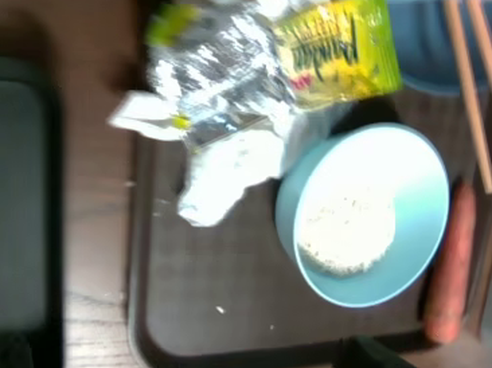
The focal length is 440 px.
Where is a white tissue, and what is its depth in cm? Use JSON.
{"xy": [223, 181], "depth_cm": 27.3}
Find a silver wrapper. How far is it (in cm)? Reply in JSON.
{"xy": [235, 42], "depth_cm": 23.2}
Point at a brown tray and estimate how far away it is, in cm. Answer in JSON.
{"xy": [207, 296], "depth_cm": 30.8}
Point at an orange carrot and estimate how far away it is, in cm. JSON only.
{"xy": [449, 270], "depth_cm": 35.1}
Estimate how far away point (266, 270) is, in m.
0.318
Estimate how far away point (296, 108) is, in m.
0.250
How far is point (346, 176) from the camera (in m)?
0.303
